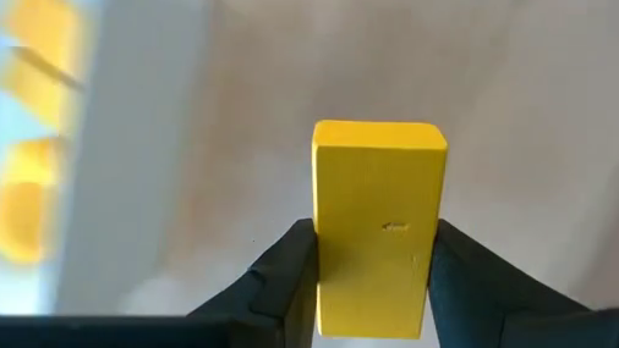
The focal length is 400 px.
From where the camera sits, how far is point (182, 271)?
0.759ft

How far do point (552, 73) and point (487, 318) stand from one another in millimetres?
134

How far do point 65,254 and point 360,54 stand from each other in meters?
0.153

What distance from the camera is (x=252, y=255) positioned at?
0.216 meters

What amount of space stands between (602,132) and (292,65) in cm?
13.8

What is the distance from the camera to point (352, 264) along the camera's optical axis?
98mm

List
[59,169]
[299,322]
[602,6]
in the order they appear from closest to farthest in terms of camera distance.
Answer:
[299,322] → [602,6] → [59,169]

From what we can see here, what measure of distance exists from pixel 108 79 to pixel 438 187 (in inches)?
5.87

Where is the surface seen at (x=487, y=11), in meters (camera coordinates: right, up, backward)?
(0.075, 0.068, -0.161)

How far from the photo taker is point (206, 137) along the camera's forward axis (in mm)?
210

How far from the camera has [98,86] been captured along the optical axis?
16.9 centimetres

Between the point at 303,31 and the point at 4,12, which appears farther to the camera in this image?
the point at 4,12

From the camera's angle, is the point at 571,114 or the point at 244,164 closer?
the point at 571,114

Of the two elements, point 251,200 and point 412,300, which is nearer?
point 412,300

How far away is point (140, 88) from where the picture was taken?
0.186 meters

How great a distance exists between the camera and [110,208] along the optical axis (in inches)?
7.34

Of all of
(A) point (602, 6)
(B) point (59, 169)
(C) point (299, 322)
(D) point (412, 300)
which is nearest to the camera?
(C) point (299, 322)

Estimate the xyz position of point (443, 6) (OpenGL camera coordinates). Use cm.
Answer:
(5.7, 7.2, -16.5)

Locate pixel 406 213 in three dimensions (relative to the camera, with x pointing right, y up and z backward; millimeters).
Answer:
(22, -9, -90)

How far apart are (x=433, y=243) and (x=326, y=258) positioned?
26 millimetres

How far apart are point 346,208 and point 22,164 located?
0.616 feet

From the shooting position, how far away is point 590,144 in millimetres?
159

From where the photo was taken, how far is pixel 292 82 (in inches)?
7.52
